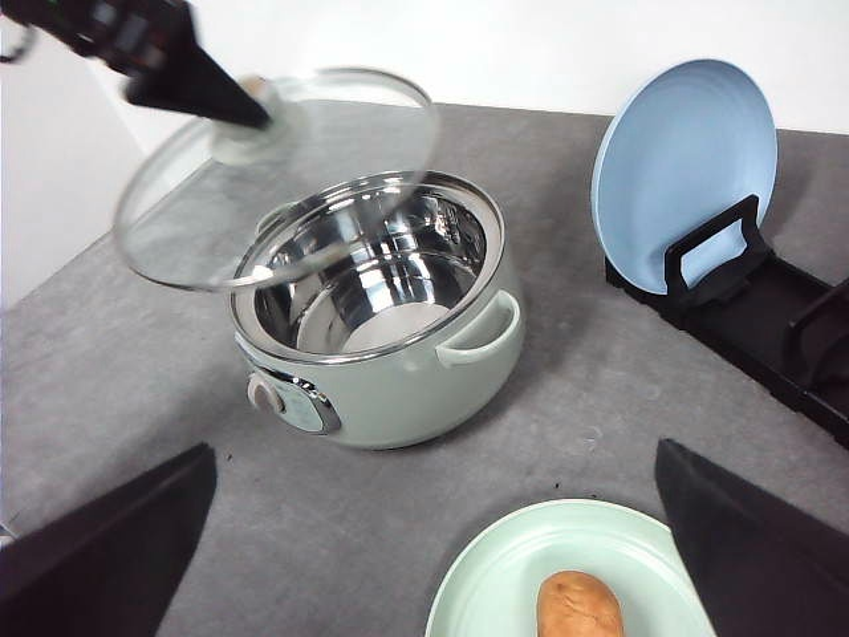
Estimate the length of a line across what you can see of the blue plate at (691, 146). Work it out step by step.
Physical size ≈ 19.3 cm
Opposite edges: (597, 232), (767, 104)
Size in pixels = √((767 − 597)² + (232 − 104)²) = 213 px
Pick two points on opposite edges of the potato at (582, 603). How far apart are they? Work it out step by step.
Physical size ≈ 4.7 cm
Opposite edges: (537, 603), (617, 603)
Size in pixels = 617 − 537 = 80 px
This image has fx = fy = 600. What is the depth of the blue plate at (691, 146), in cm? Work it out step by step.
Distance from the camera = focal length × physical size / size in pixels = 600 × 19.3 / 213 = 54.4 cm
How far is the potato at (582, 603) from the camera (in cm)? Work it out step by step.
Distance from the camera = focal length × physical size / size in pixels = 600 × 4.7 / 80 = 35.2 cm
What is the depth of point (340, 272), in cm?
60.5
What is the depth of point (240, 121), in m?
0.452
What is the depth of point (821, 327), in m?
0.495
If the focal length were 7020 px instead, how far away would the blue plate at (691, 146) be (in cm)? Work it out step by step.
Distance from the camera = focal length × physical size / size in pixels = 7020 × 19.3 / 213 = 636.1 cm
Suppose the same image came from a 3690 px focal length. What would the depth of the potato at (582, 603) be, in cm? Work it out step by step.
Distance from the camera = focal length × physical size / size in pixels = 3690 × 4.7 / 80 = 216.8 cm
